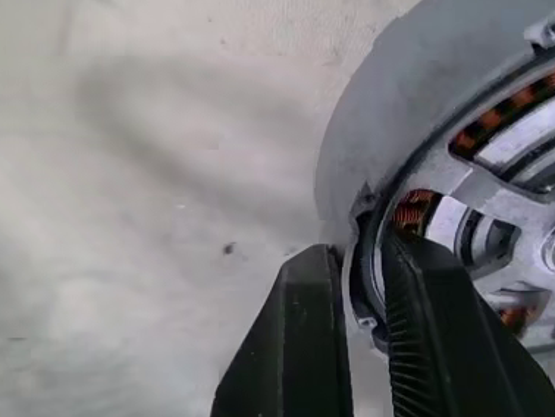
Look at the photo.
<question>which one is more distant the surface at 520,272 or the surface at 115,28</question>
<answer>surface at 115,28</answer>
<question>So how far away from us is the surface at 473,245 in this picture? Measure in inches. Round it. Digits only.</question>
<answer>4</answer>
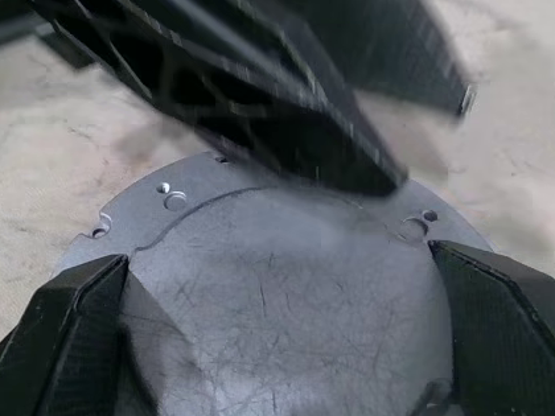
<question>which one is more distant the surface at 200,333 or the surface at 505,85</question>
<answer>surface at 505,85</answer>
<question>So how far away from us is the surface at 547,258 in this picture? Measure in inches. Round it. Digits only.</question>
<answer>6</answer>
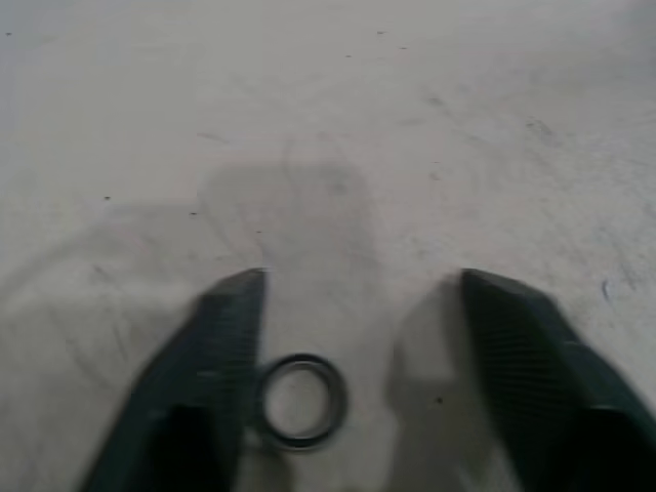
<question>which one is more distant the surface at 555,343 or the surface at 408,205</question>
<answer>surface at 408,205</answer>
<question>So how far away from us is the surface at 305,320 in this picture? Measure in inches. Round it. Digits only.</question>
<answer>4</answer>
